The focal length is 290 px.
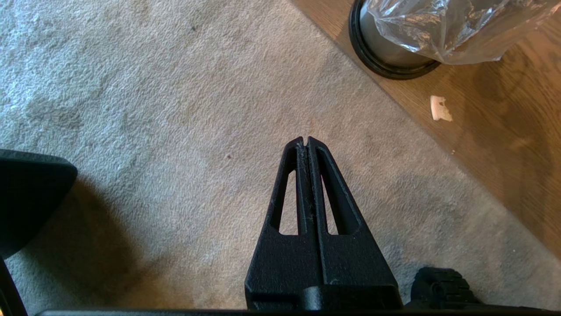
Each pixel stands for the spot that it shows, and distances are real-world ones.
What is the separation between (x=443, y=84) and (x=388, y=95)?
12.8cm

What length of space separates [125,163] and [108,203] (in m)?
0.098

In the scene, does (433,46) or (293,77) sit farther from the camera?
(293,77)

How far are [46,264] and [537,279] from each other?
110.6cm

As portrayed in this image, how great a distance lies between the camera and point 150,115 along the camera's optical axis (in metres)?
0.616

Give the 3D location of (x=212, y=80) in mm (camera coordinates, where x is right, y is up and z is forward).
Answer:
(-146, 177, 616)

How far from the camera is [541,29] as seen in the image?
2.036 feet

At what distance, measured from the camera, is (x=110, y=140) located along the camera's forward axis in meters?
0.619

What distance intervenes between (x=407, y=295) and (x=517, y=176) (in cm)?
36.4

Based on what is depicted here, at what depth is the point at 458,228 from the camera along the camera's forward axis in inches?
24.94

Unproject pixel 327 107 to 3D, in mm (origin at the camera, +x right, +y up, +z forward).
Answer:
(102, 119, 621)

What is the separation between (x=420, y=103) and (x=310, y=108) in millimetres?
245

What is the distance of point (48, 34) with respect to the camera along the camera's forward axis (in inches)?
24.03

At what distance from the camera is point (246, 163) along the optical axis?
0.623 metres

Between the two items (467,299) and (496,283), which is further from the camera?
(496,283)

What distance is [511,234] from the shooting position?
0.636 m

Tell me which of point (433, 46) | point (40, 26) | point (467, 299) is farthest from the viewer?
point (40, 26)

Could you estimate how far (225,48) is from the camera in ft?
2.015

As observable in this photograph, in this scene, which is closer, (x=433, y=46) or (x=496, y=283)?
(x=433, y=46)

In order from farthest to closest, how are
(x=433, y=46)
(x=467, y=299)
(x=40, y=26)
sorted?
1. (x=40, y=26)
2. (x=467, y=299)
3. (x=433, y=46)

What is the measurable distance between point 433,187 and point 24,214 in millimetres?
833

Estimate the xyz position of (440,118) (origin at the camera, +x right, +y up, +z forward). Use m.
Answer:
(0.356, 0.098, 0.629)

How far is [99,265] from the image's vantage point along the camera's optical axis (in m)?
0.631
